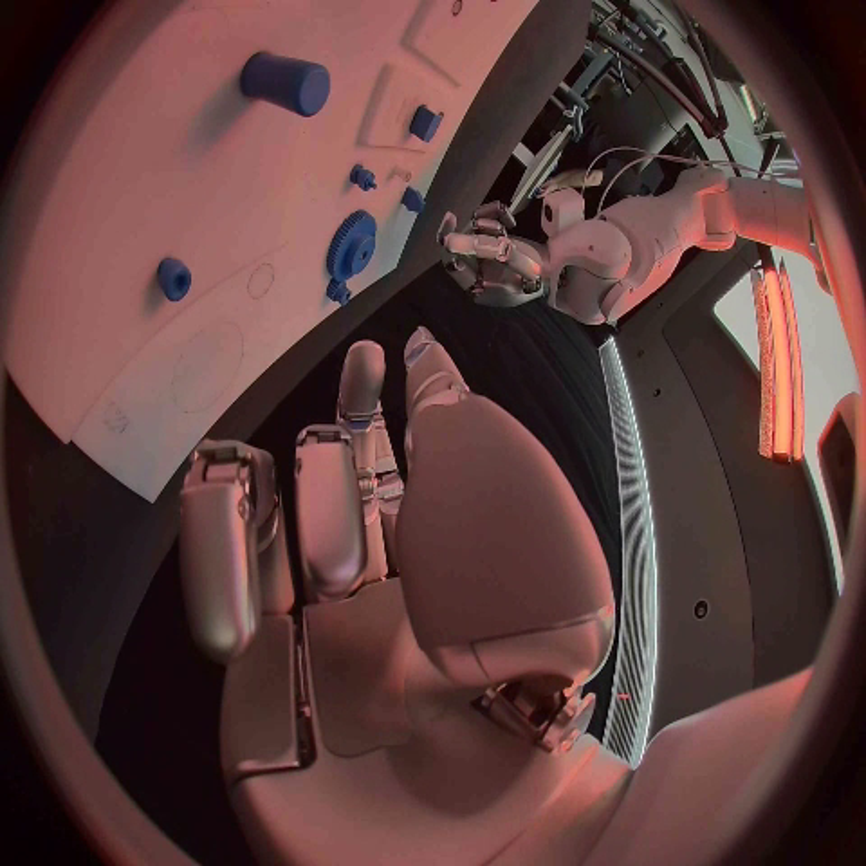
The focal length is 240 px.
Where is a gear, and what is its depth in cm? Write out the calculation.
Position in the image: (352, 240)
Edge pixels: (336, 280), (369, 214)
Apparent size = √((369 − 336)² + (280 − 214)²) = 74 px
Physical size ≈ 5.9 cm
Depth = focal length × physical size / apparent size = 240 × 5.9 / 74 = 19.1 cm
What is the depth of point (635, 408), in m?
1.60
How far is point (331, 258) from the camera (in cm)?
18.8
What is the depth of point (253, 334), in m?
0.16
